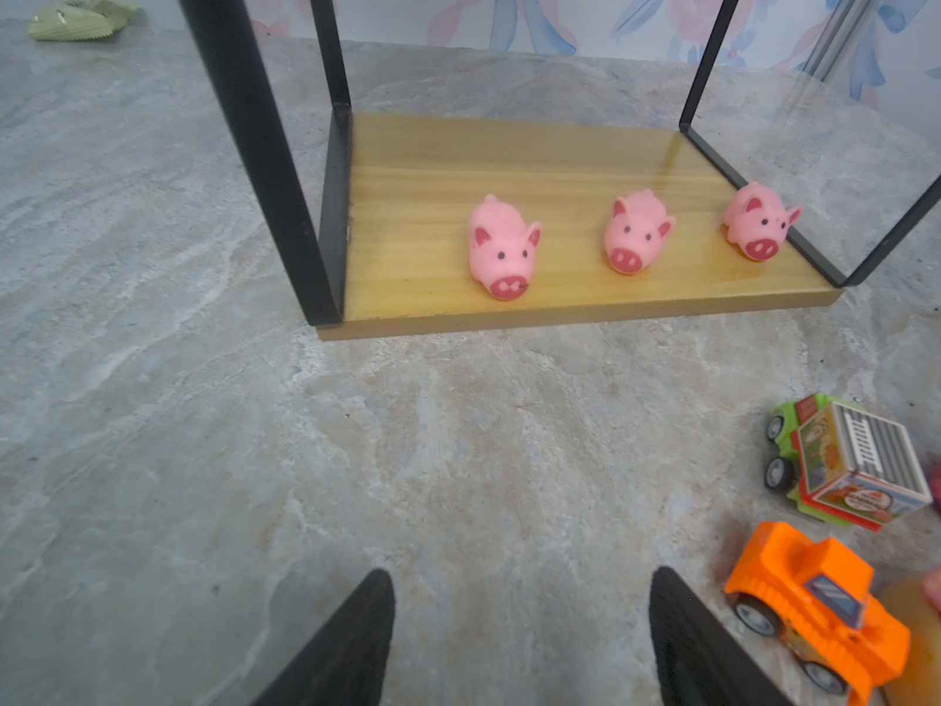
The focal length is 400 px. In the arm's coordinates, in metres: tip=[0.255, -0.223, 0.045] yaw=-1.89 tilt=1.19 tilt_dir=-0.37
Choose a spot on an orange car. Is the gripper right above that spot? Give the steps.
Orange car: pixel (816, 610)
Spot straight below the gripper: (504, 622)
Error right in the picture ≈ 0.089 m
Error up in the picture ≈ 0.000 m
Picture right, in the arm's axes = (cos(yaw), sin(yaw)) = (cos(-1.89), sin(-1.89)) = (-0.314, -0.949)
Picture up, in the arm's axes = (-sin(yaw), cos(yaw)) = (0.949, -0.314)
Move = error right × picture right + error up × picture up = 0.089 × (-0.314, -0.949) + 0.000 × (0.949, -0.314) = (-0.028, -0.084) m
Goal = tip + move = (0.255, -0.223) + (-0.028, -0.084) = (0.227, -0.307) m
Distance to move = √((-0.028)² + (-0.084)²) = 0.089 m
Lined up (within 0.02 m)? 0.089 ≥ 0.02, so no
